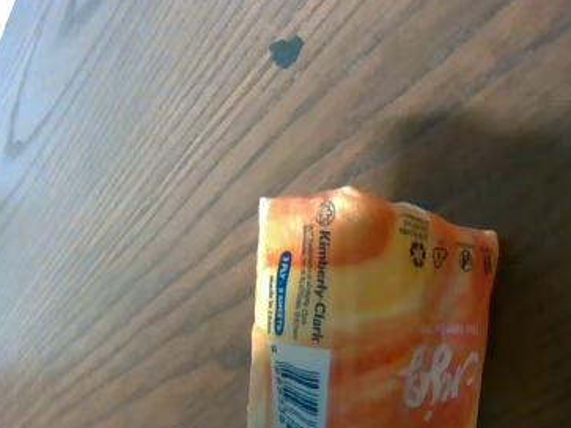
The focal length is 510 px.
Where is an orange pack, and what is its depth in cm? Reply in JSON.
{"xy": [373, 273], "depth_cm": 8.0}
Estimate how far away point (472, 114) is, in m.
0.125
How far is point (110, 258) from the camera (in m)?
0.248
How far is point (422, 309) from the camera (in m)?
0.086
